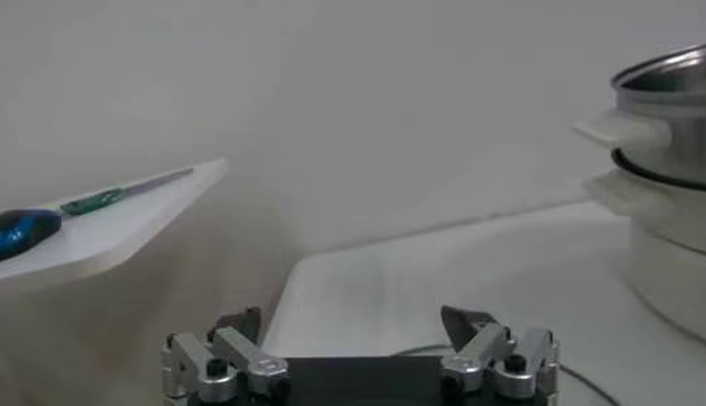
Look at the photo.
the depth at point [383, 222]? 75.6cm
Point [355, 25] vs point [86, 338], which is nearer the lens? Point [355, 25]
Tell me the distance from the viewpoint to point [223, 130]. 70.4cm
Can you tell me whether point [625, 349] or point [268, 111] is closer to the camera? Point [625, 349]
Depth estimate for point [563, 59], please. 66.7cm
